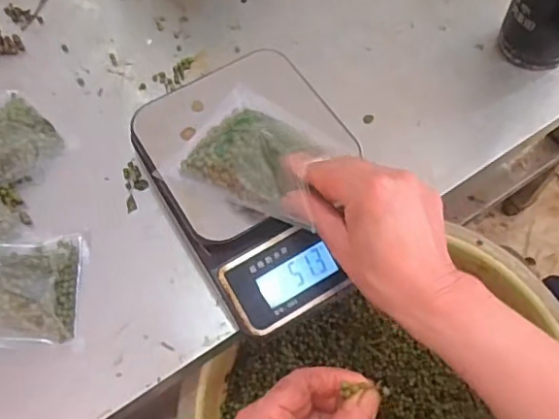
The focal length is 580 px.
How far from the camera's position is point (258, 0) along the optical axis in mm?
603

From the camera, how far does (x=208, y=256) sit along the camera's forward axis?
1.423ft

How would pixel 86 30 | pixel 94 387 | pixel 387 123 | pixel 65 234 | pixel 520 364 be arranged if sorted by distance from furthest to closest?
1. pixel 86 30
2. pixel 387 123
3. pixel 65 234
4. pixel 94 387
5. pixel 520 364

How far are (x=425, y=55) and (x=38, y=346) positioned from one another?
433mm

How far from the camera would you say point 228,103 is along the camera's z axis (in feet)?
1.547

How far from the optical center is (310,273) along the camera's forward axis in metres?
0.439

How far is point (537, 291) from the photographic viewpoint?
21.50 inches

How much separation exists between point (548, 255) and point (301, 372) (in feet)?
2.414

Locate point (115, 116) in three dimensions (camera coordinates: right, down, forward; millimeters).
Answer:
(-155, -88, 547)

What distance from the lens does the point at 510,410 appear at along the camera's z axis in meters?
0.322

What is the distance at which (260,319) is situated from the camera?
1.388ft

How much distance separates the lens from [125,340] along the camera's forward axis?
0.438 meters

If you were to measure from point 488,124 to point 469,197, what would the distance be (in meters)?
0.238

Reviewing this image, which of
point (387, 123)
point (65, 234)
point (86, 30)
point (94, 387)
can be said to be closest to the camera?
point (94, 387)

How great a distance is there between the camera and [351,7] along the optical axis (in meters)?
0.598

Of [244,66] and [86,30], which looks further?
[86,30]

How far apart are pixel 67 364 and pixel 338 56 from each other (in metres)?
0.370

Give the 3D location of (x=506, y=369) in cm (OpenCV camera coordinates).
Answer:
(12.7, 9.0, 32.4)

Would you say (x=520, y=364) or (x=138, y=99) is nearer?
(x=520, y=364)

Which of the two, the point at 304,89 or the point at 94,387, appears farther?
the point at 304,89

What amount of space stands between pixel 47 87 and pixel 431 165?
0.371 metres

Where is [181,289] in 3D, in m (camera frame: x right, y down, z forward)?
(-0.077, 0.063, 0.457)

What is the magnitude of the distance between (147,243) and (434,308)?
0.804 ft
